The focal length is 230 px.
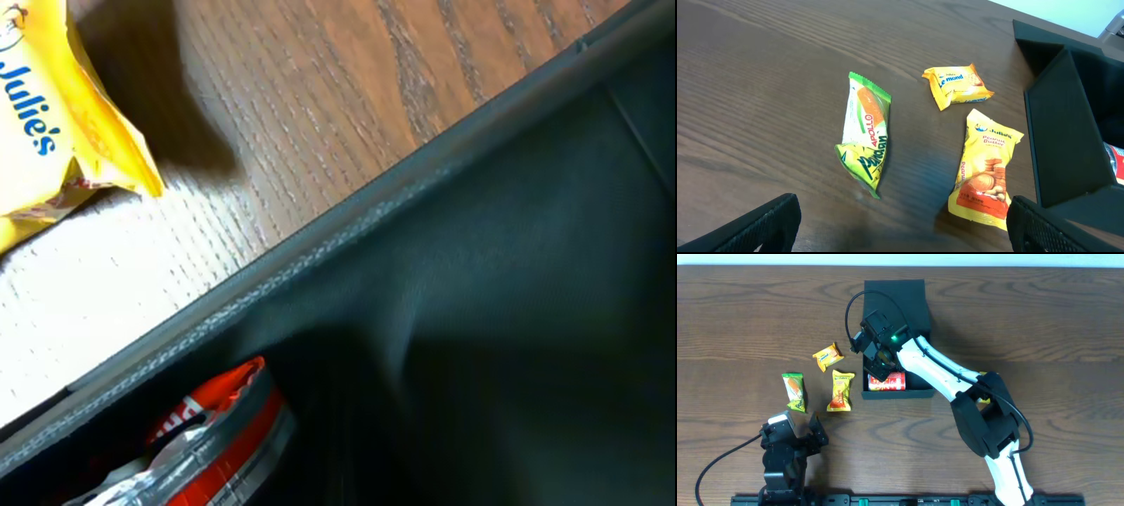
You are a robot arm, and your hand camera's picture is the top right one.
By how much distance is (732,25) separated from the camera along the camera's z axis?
0.299 m

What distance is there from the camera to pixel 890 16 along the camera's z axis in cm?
39.2

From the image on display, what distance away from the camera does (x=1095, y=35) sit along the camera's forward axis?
1.738 feet

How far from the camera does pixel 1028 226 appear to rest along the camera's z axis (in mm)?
80

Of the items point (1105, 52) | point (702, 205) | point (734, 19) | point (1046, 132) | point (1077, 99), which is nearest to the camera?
point (702, 205)

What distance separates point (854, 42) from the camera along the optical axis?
0.330m

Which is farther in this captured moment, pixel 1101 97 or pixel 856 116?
pixel 1101 97

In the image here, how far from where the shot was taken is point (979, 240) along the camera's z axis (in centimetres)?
20.2

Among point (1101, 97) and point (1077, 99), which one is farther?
point (1101, 97)

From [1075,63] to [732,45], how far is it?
1.415ft

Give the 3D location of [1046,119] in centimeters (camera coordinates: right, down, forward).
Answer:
(16.8, -0.7, 26.3)

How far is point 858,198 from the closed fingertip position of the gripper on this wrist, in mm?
117

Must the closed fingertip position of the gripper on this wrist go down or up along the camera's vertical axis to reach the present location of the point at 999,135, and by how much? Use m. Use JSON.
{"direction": "up", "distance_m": 0.024}

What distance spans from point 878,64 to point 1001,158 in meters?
0.197

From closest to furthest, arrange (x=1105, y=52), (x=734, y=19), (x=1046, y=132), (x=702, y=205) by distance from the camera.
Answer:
(x=702, y=205) → (x=1046, y=132) → (x=734, y=19) → (x=1105, y=52)

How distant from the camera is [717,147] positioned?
0.666 ft

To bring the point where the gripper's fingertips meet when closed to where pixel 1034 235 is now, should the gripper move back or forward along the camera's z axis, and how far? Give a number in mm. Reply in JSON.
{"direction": "back", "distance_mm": 19}

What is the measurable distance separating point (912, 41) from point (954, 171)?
0.223m

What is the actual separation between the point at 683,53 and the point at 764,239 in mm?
299

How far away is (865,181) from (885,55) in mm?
202

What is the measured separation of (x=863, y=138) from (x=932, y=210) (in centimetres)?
9.3

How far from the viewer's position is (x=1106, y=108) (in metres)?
0.318

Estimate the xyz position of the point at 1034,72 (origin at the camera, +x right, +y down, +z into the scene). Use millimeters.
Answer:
(223, -89, 379)

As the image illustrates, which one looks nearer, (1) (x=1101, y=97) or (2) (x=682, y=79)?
(2) (x=682, y=79)

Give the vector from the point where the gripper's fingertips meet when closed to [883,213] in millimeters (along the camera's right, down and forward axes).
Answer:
(-16, 43, 103)

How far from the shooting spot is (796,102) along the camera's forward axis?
249mm

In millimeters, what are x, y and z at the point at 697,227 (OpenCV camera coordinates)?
(-151, 75, 166)
